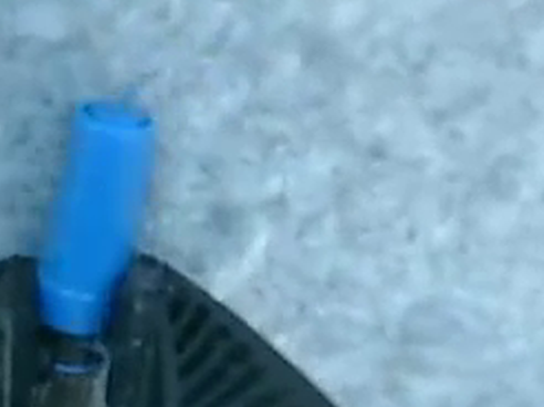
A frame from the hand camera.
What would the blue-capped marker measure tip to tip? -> 27 mm
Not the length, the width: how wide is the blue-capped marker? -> 10 mm
